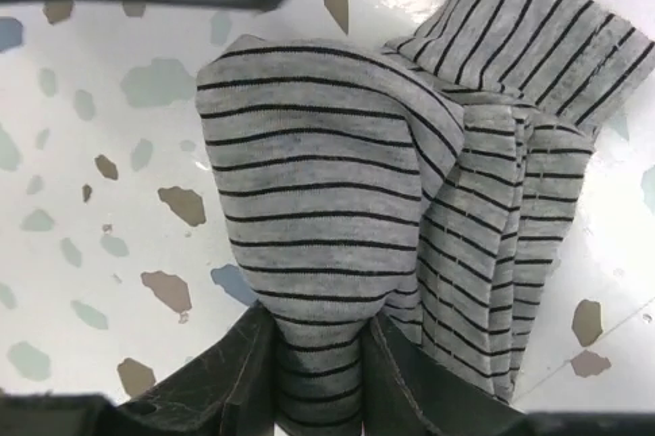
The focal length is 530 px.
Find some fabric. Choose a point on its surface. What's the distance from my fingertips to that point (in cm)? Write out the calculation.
Where the fingertips would meet: pixel (319, 310), depth: about 14.9 cm
Fabric: pixel (401, 180), depth: about 11.9 cm
Forward = object depth - fingertip depth = 11.9 - 14.9 = -3.0 cm
Right of the fingertips: about 1.9 cm
Down from the fingertips: about -3.3 cm
Straight-line distance = sqrt(forward^2 + right^2 + down^2) = sqrt((-3.0)^2 + 1.9^2 + (-3.3)^2) = 4.8 cm
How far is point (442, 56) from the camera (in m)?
0.141
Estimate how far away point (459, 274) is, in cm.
13.8
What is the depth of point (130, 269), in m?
0.188
